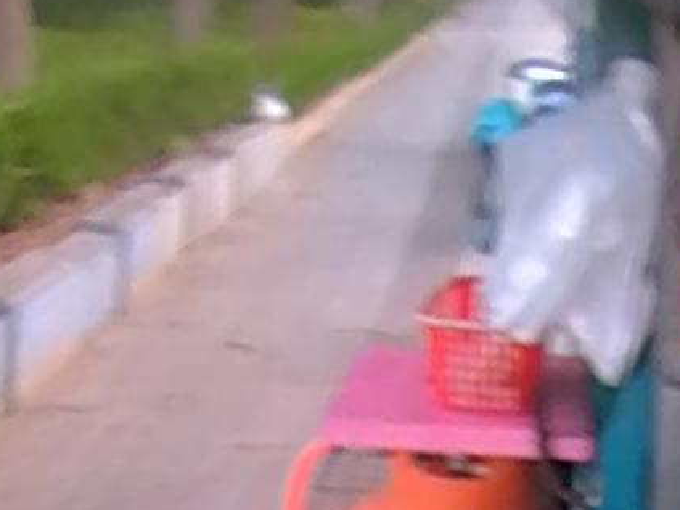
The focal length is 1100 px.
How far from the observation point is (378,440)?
1319 millimetres

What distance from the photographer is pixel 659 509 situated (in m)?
1.091

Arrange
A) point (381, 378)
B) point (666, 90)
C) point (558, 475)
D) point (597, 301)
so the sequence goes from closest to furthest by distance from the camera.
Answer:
1. point (666, 90)
2. point (597, 301)
3. point (558, 475)
4. point (381, 378)

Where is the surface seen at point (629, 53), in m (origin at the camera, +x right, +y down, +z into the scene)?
(0.276, -0.192, 1.042)

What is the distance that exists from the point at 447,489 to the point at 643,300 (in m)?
0.360

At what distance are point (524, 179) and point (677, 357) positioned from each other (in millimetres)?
230

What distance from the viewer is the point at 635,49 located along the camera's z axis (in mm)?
1033

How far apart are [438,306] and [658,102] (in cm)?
41.8

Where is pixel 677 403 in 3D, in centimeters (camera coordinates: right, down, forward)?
(32.5, 14.2, 104.4)

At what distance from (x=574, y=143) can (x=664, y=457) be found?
321 mm

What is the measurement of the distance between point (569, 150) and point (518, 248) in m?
0.125

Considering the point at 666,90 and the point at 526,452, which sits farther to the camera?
the point at 526,452

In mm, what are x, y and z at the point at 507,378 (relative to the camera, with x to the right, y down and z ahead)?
(187, 138, 1219)

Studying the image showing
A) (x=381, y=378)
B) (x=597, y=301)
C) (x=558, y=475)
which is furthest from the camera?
(x=381, y=378)

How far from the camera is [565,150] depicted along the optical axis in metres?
1.056

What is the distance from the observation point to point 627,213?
102.7 cm

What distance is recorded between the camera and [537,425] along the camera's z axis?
1.197 m

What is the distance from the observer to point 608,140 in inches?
40.15

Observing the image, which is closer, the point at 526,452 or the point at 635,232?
the point at 635,232

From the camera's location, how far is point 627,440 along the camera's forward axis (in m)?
1.095

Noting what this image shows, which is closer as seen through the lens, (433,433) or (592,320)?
(592,320)

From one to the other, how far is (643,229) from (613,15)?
0.217 metres

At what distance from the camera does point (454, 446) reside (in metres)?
1.245
